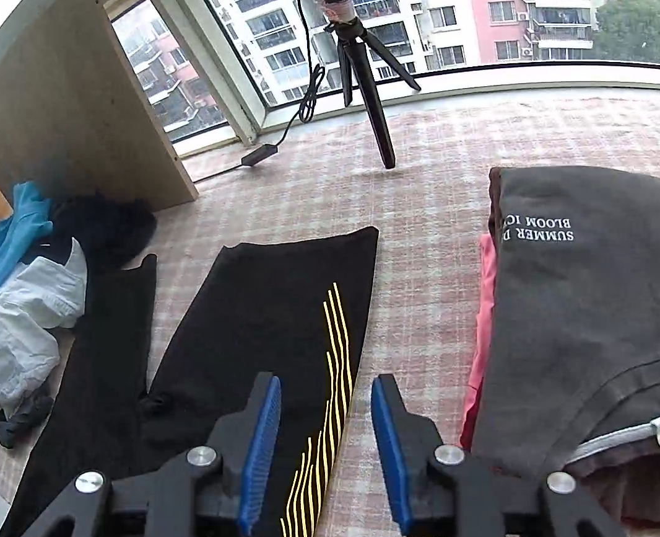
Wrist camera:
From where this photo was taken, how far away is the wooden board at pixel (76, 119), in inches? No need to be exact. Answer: 19 in
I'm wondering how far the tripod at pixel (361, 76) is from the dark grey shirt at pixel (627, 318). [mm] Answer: 361 mm
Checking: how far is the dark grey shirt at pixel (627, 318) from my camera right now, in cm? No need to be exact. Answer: 19 cm
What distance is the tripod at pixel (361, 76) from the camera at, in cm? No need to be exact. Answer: 40 cm
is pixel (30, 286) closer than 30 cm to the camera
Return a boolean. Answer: False
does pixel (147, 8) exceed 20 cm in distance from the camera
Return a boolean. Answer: True
